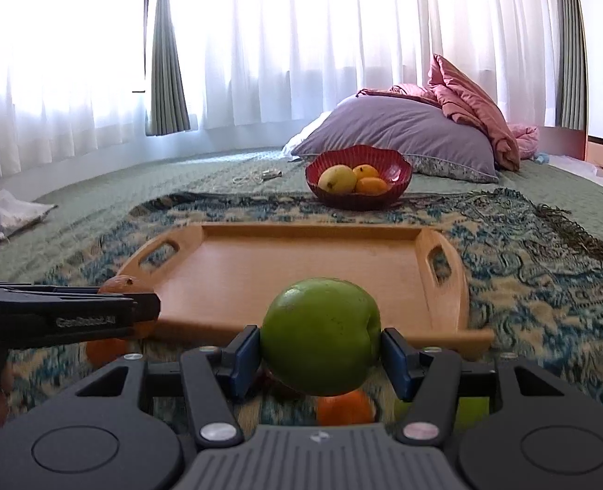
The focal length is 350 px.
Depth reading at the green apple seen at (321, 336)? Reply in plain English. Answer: Along the camera's viewing axis, the green apple seen at (321, 336) is 11.9 centimeters out.
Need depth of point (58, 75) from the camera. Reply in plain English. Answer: In camera coordinates, point (58, 75) has a depth of 107.0 centimeters.
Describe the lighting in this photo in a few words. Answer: Bright daylight through sheer curtains
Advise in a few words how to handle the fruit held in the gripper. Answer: Grip gently to avoid bruising
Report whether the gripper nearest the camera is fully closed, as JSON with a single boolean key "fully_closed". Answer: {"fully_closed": false}
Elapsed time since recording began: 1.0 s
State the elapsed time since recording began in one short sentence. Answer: The elapsed time is 1.0 s.
